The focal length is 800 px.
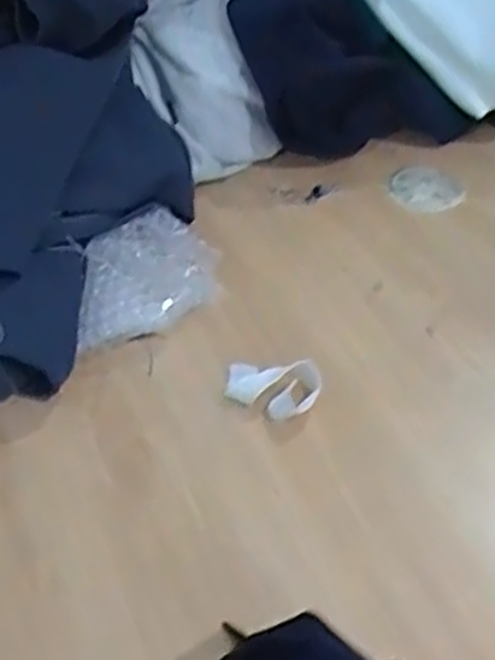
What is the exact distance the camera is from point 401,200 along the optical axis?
2.209 ft

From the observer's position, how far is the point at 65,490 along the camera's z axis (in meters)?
0.489

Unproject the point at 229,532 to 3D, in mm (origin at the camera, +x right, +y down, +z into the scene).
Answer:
(-10, 114, 462)

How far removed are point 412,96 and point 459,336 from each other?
0.254m

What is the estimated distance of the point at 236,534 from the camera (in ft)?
1.510

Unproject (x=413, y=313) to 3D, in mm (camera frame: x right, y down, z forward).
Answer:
(119, -12, 575)

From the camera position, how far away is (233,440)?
511 millimetres

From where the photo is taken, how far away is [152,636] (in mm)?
422

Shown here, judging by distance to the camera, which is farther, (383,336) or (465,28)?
(465,28)

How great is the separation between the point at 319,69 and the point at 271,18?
0.059 meters

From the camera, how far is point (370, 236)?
2.109ft

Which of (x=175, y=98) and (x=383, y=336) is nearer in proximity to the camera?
(x=383, y=336)

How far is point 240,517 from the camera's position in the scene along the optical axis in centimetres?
46.8

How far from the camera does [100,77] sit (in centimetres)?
61.1

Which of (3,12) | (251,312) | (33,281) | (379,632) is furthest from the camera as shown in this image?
(3,12)

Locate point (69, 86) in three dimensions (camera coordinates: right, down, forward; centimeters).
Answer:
(-13.7, -18.8, 59.7)

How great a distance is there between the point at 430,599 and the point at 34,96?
1.449 feet

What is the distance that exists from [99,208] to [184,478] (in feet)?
0.694

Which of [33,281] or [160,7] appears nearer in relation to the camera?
[33,281]

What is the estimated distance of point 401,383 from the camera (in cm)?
53.3

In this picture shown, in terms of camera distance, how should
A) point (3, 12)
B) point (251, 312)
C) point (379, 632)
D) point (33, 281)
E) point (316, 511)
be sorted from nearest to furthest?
1. point (379, 632)
2. point (316, 511)
3. point (33, 281)
4. point (251, 312)
5. point (3, 12)

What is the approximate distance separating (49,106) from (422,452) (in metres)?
0.362

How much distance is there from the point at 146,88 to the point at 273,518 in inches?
15.44
